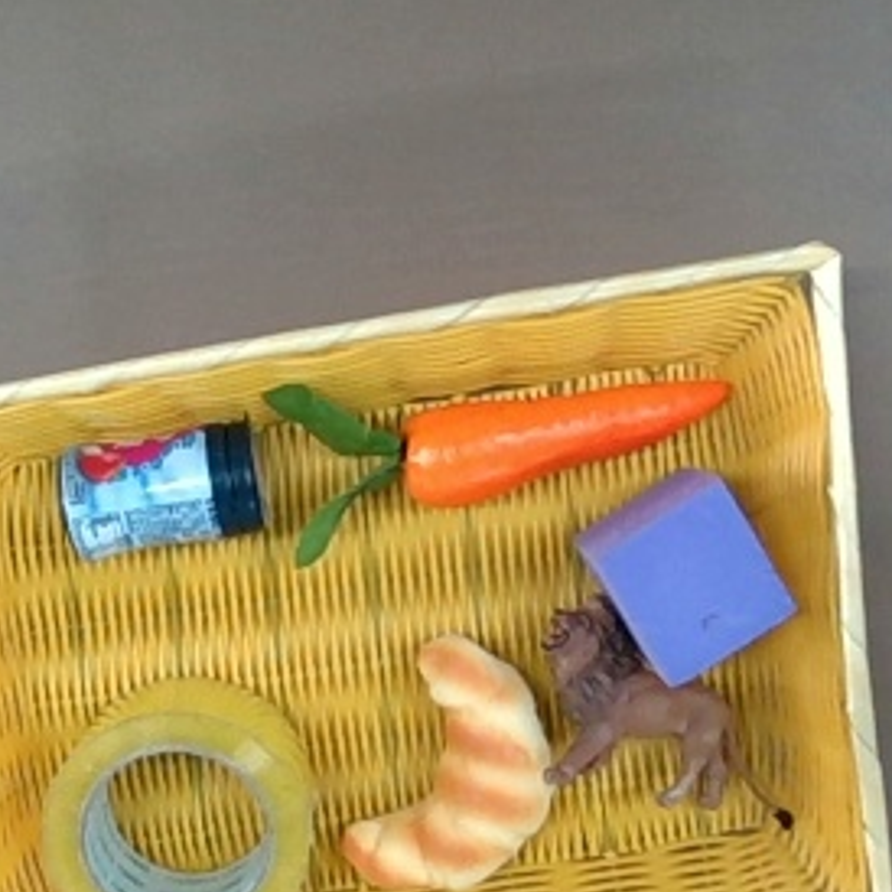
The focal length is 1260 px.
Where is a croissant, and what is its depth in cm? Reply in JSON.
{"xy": [493, 795], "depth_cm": 53.2}
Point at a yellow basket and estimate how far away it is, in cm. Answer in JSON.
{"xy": [14, 639], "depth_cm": 55.8}
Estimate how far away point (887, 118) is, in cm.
53.0
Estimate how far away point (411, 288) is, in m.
0.541
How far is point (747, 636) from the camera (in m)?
0.493
